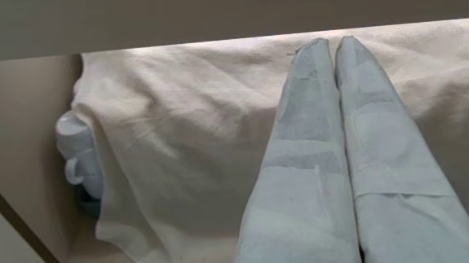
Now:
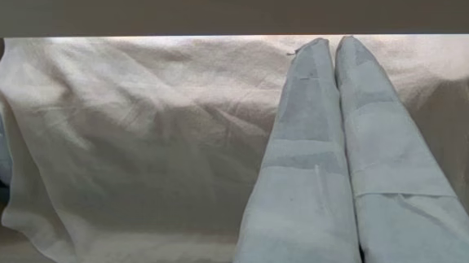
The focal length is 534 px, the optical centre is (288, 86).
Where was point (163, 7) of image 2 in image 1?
[276, 6]
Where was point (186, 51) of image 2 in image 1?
[265, 53]
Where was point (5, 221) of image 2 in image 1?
[99, 234]
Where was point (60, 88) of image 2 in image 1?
[144, 99]
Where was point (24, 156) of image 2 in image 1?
[114, 169]
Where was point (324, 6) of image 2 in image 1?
out of view
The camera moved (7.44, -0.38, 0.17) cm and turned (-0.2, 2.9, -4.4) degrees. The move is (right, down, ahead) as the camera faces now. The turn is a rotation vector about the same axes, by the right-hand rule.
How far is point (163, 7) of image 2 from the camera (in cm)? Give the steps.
Match in image 1: (276, 6)
Lens distortion: small
Without the rotation = (276, 6) rotated by (0.2, -2.9, 4.4) degrees = (255, 2)
Disparity in x = 255 - 163 = 92 px
Pixels from centre = 255 - 288 = -33 px
Depth = (focal length * move right - pixels from centre * move ahead) / disparity = (534 * 7.44 - (-33) * 0.17) / 92 = (3972.96 - (-5.61)) / 92 = 3978.57 / 92 = 43.2 cm
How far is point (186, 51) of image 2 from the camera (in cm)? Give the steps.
Match in image 1: (265, 53)
Lens distortion: small
Without the rotation = (265, 53) rotated by (0.2, -2.9, 4.4) degrees = (241, 48)
Disparity in x = 241 - 186 = 55 px
Pixels from centre = 241 - 288 = -47 px
Depth = (focal length * move right - pixels from centre * move ahead) / disparity = (534 * 7.44 - (-47) * 0.17) / 55 = (3972.96 - (-7.99)) / 55 = 3980.95 / 55 = 72.4 cm
